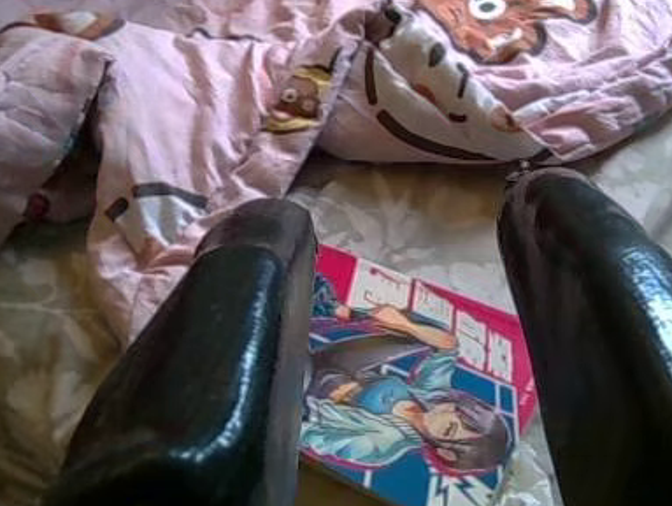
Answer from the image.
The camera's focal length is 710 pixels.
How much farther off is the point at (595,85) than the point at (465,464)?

19.0cm

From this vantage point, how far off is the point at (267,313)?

6.8cm

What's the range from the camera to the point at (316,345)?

46.9cm

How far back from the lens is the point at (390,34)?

59.7cm

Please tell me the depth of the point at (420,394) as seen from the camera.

43.3cm

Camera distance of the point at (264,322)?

6.7cm

